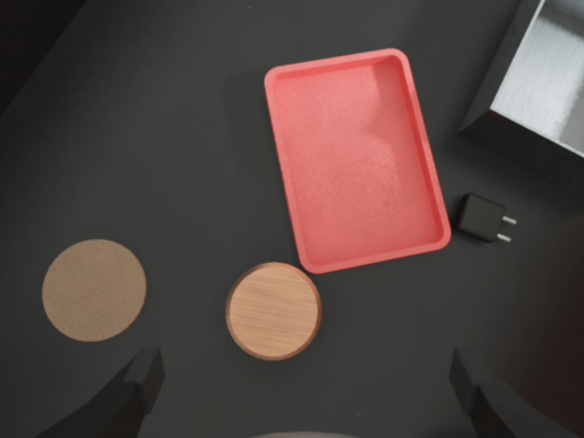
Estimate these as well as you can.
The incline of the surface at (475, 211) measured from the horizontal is 0°.
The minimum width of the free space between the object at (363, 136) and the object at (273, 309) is 0.004 meters.
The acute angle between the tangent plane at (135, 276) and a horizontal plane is 0°.
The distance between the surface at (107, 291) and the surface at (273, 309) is 0.160 meters.
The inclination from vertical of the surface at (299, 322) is 90°.
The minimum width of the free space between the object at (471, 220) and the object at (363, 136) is 0.011 meters.
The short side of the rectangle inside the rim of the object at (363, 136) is 0.134 meters.
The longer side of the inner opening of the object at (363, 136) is 0.194 meters.
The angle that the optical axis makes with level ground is 82°.
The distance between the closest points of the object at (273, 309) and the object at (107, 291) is 0.080 meters.
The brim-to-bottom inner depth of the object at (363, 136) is 0.016 meters.
